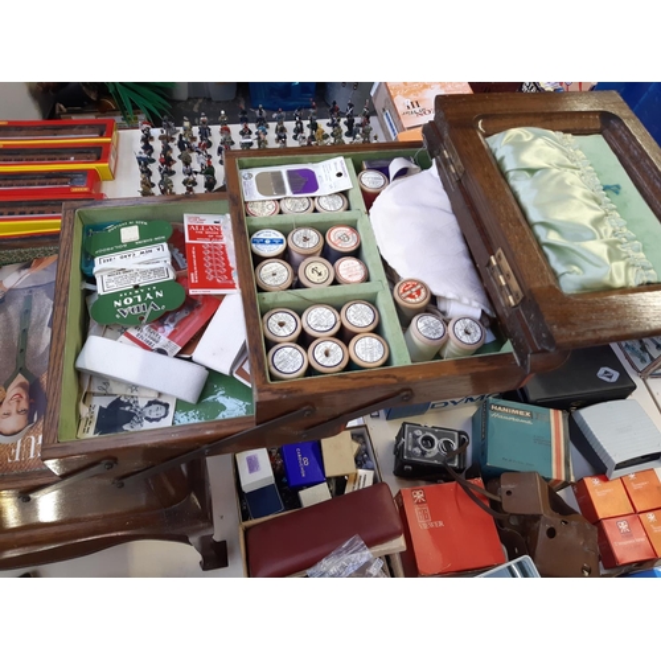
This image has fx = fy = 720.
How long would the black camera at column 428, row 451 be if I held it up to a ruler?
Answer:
Best guess, 3.4 inches.
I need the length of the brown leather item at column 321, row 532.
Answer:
6.5 inches end to end.
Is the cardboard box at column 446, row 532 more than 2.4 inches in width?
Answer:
yes
